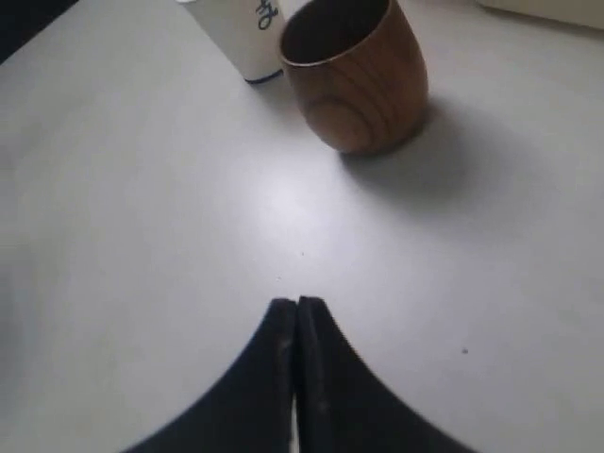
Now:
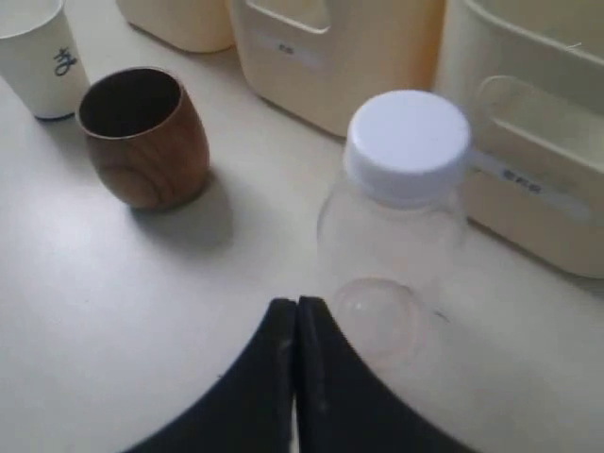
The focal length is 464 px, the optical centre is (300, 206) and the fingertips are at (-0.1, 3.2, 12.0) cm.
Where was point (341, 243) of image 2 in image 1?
out of view
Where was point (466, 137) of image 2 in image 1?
out of view
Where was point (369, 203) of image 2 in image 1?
out of view
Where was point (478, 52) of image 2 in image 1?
out of view
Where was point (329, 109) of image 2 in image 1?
[592, 3]
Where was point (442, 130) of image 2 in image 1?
out of view
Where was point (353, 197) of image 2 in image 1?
out of view
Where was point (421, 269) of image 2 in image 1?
out of view
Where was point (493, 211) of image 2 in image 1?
out of view
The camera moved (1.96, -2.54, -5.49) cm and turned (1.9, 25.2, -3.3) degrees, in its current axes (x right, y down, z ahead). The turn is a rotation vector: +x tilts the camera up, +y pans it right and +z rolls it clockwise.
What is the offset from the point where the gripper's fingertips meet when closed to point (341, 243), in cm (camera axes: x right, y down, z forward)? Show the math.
Same point in image 1: out of view, so can't triangulate
Depth by eye ≈ 18.7 cm
Right of the camera = (x − centre x) × depth / focal length = (341 − 300) × 18.7 / 464 = 1.7 cm
Down from the camera = (y − centre y) × depth / focal length = (243 − 206) × 18.7 / 464 = 1.5 cm
From the fingertips = (right, down, depth) − fingertips = (1.7, 1.5, 18.7) − (-0.1, 3.2, 12.0) = (1.8, -1.7, 6.7) cm
Between the fingers? no
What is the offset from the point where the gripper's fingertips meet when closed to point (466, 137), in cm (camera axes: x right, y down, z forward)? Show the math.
Same point in image 1: out of view, so can't triangulate
Depth by eye ≈ 14.9 cm
Right of the camera = (x − centre x) × depth / focal length = (466 − 300) × 14.9 / 464 = 5.3 cm
Down from the camera = (y − centre y) × depth / focal length = (137 − 206) × 14.9 / 464 = -2.2 cm
From the fingertips = (right, down, depth) − fingertips = (5.3, -2.2, 14.9) − (-0.1, 3.2, 12.0) = (5.4, -5.4, 2.9) cm
Between the fingers? no
